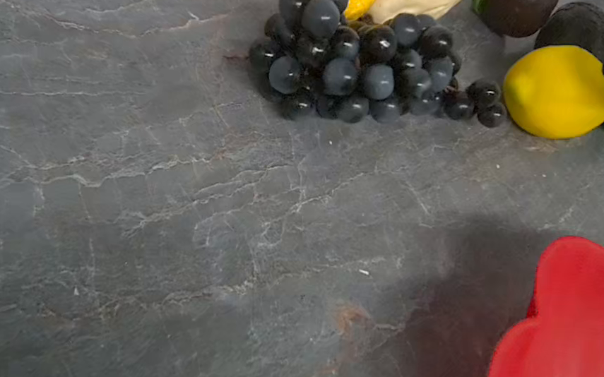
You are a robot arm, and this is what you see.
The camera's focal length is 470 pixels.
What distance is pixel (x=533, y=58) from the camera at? 35.1 cm
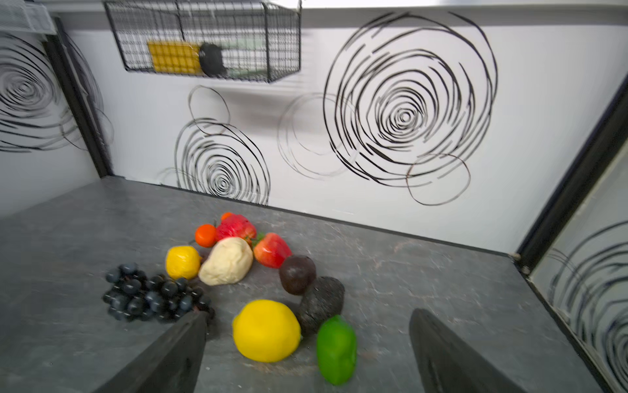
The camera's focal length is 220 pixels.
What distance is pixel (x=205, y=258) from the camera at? 42.9 cm
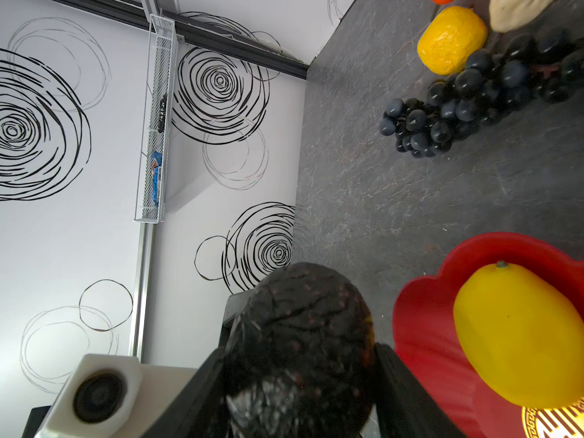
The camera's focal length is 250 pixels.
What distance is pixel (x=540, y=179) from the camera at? 18.3 cm
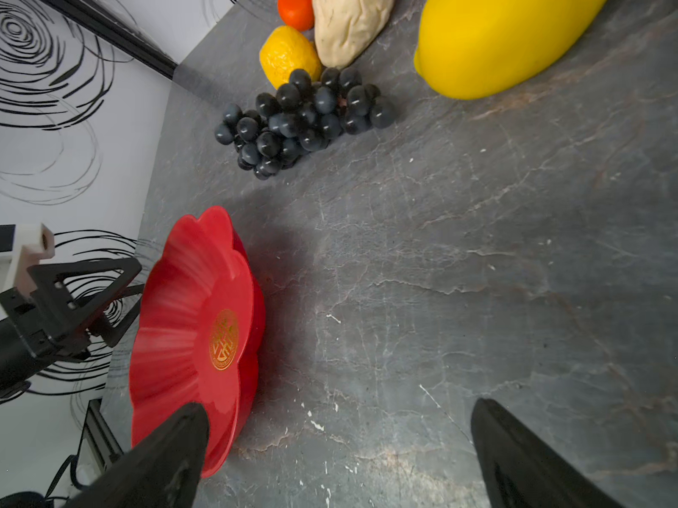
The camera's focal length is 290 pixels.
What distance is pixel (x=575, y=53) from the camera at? 14.8 cm
